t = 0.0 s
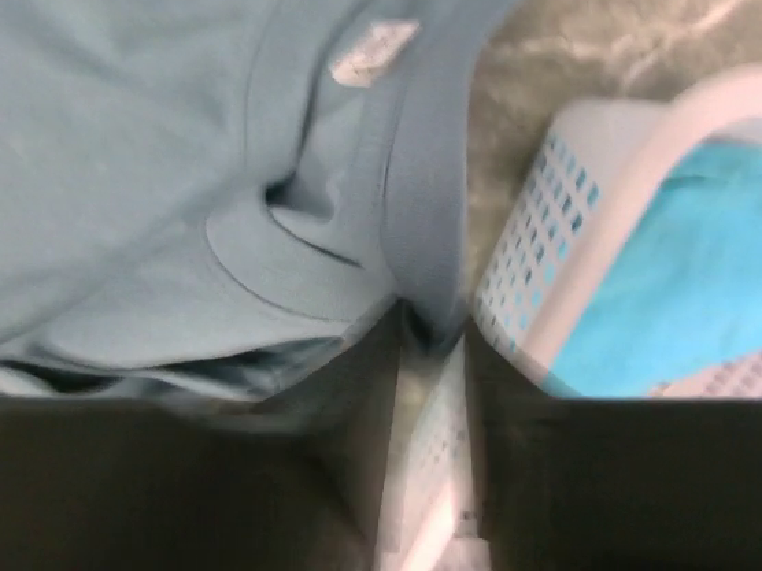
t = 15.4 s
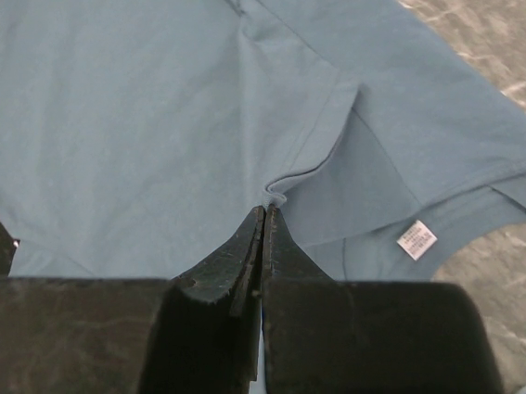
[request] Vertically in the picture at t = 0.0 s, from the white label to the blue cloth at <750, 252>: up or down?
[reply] Down.
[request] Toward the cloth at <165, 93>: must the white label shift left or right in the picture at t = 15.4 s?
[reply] Left.
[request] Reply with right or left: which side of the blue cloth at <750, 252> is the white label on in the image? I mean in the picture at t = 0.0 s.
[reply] Left.
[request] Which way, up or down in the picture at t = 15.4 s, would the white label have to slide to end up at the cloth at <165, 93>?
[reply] Up.
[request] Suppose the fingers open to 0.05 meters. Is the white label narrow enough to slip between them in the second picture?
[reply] Yes.
